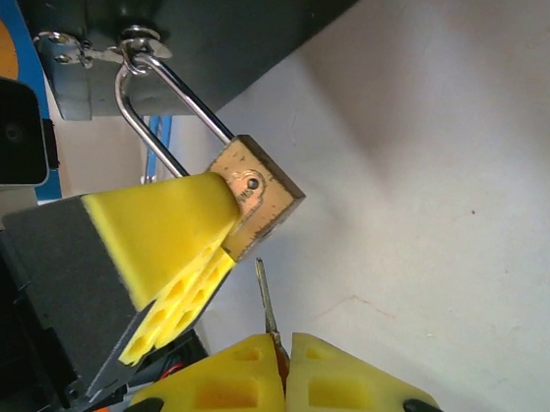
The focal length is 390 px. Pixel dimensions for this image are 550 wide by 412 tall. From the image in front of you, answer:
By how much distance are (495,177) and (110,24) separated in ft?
0.341

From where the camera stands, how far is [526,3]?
68mm

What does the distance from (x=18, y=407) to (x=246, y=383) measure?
91 millimetres

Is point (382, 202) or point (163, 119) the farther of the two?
point (163, 119)

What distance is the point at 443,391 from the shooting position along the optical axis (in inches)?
3.73

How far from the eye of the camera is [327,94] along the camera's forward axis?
0.129 m

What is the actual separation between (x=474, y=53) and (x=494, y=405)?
0.075 metres

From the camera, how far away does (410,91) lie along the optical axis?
0.095 metres

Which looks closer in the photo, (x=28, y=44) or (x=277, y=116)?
(x=277, y=116)

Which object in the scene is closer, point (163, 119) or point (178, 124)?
point (178, 124)

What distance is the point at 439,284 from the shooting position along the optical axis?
0.093m

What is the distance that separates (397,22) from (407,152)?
3.3cm

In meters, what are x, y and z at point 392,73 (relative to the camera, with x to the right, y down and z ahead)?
(0.030, -0.034, 0.100)

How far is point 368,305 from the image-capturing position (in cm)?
12.0

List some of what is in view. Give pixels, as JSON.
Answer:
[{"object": "thin key", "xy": [266, 298]}, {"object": "small brass padlock", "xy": [258, 200]}]

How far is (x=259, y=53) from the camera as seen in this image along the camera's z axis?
0.144m

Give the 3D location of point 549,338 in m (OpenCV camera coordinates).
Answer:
(0.051, 0.025, 0.070)

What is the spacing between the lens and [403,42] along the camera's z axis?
0.095 metres
